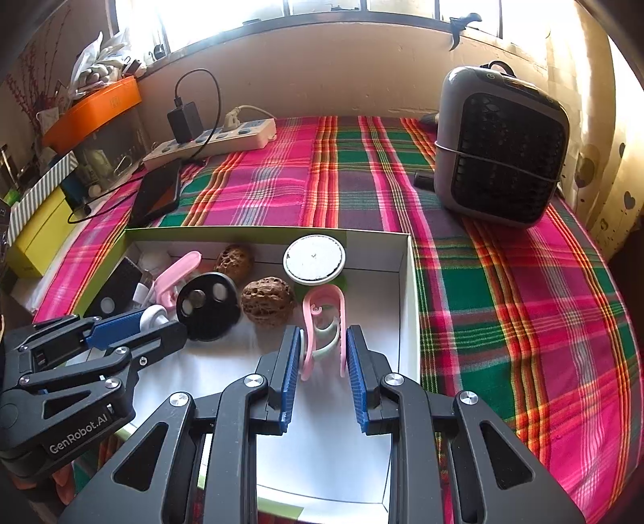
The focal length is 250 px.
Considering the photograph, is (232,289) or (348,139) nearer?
(232,289)

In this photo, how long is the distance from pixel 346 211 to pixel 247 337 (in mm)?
131

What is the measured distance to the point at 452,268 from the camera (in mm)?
161

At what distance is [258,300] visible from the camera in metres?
0.13

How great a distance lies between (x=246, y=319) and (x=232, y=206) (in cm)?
13.0

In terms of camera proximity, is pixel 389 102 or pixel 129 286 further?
pixel 389 102

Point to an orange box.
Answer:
[95,111]

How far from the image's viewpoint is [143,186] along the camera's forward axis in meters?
0.29

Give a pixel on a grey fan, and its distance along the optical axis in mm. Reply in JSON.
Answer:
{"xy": [501, 144], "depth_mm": 127}

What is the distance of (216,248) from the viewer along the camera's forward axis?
0.17 metres

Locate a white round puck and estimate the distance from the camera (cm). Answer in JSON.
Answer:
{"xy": [313, 258], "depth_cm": 13.3}

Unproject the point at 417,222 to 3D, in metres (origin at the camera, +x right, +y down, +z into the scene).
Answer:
(0.081, -0.040, 0.193)

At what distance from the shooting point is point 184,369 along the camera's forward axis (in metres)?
0.13

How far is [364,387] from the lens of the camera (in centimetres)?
7.5

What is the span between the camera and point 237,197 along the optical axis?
0.24 meters

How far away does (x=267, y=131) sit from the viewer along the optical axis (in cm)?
32.8

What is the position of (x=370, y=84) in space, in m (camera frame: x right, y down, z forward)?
(0.093, -0.347, 0.358)

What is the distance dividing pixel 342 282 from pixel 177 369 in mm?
122

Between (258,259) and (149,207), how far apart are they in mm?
192

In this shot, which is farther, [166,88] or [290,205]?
[166,88]
